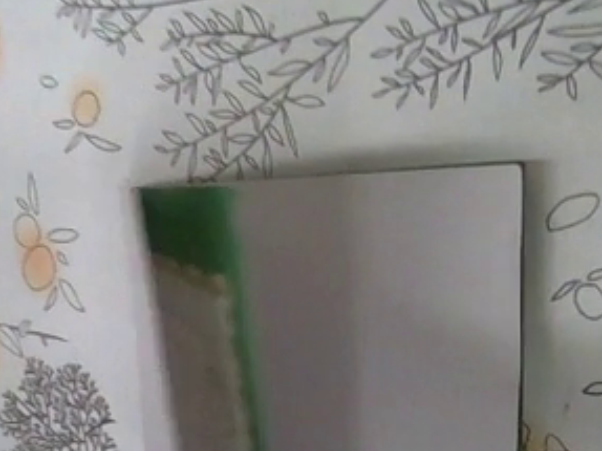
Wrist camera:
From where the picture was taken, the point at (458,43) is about 6 inches away.
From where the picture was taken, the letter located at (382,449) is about 6 inches away.
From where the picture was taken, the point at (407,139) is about 6 inches away.
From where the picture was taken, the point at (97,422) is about 8 inches away.
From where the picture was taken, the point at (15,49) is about 8 inches away.
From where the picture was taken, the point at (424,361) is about 6 inches away.
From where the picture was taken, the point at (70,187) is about 8 inches away.
